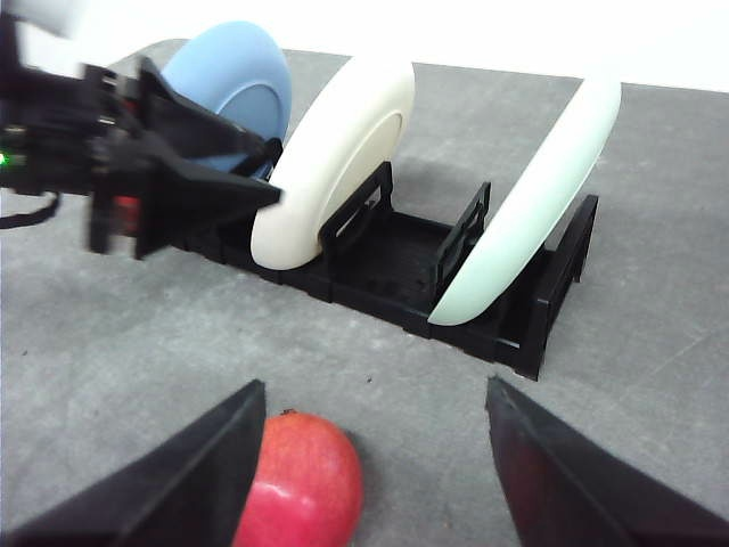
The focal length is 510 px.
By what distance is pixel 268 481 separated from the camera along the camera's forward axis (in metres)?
0.252

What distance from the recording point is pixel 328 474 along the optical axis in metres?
0.260

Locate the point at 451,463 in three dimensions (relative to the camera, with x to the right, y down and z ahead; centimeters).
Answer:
(4.8, 11.9, 32.3)

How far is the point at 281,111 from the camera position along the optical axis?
48.0 cm

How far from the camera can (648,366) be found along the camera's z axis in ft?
1.165

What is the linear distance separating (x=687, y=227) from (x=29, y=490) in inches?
21.40

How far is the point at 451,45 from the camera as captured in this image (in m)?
0.729

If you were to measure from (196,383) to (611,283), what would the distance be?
0.332m

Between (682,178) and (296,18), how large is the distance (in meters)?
0.615

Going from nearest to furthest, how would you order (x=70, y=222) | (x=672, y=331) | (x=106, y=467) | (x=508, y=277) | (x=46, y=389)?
(x=508, y=277), (x=106, y=467), (x=672, y=331), (x=46, y=389), (x=70, y=222)

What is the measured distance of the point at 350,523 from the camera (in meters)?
0.266

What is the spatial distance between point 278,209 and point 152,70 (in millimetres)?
110

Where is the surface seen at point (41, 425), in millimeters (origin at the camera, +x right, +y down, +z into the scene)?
(-244, 112, 379)

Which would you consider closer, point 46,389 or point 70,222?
point 46,389

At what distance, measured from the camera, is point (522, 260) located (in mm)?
276

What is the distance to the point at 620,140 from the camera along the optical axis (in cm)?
55.5

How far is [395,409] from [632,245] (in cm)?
25.1

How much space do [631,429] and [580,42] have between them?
51.0 cm

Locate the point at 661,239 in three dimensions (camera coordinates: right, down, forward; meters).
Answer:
(0.244, -0.027, 0.442)

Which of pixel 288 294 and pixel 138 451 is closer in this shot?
pixel 138 451

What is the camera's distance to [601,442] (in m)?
0.321

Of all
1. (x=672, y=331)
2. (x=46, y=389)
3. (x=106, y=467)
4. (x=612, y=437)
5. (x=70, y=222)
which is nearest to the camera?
(x=612, y=437)
